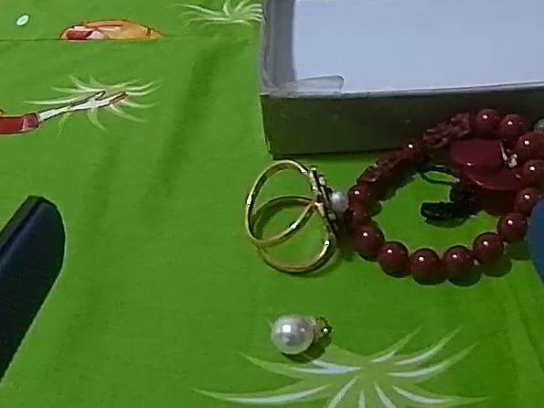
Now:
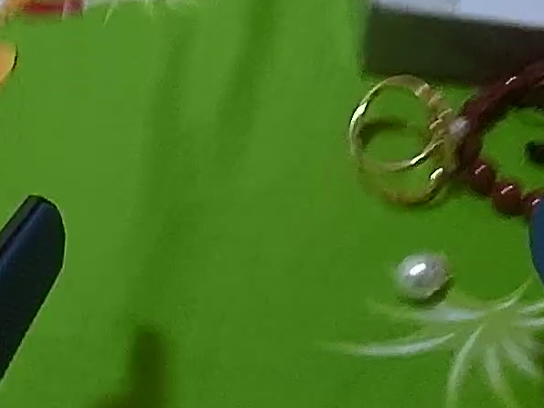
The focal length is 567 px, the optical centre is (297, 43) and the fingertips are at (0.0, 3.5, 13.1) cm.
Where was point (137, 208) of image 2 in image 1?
[67, 286]
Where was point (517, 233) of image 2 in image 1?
[402, 290]
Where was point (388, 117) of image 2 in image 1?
[288, 195]
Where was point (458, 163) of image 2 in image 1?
[339, 232]
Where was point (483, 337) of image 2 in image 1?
[355, 388]
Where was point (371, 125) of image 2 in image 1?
[273, 203]
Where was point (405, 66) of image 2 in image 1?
[305, 146]
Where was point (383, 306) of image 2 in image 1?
[262, 362]
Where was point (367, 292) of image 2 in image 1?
[248, 349]
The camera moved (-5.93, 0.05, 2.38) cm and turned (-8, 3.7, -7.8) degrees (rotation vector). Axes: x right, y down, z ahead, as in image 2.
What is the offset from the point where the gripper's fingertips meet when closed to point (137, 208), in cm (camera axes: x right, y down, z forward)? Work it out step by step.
Same point in image 1: (67, 286)
Lens distortion: too large to triangulate
Depth by eye ≈ 16.8 cm
Right of the camera ≈ -5.0 cm
Down from the camera ≈ 5.2 cm
From the fingertips = (right, down, depth) - fingertips = (-5.0, 5.2, 16.8) - (0.0, 3.5, 13.1) = (-5.0, 1.7, 3.7) cm
Would closing now pinch that exact spot? no
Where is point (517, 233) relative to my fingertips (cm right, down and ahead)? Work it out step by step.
Same point in image 1: (402, 290)
Lens distortion: too large to triangulate
Depth by eye ≈ 17.4 cm
Right of the camera ≈ 7.4 cm
Down from the camera ≈ 6.4 cm
From the fingertips = (right, down, depth) - fingertips = (7.4, 6.4, 17.4) - (0.0, 3.5, 13.1) = (7.4, 2.9, 4.3) cm
Would closing now pinch that exact spot? no
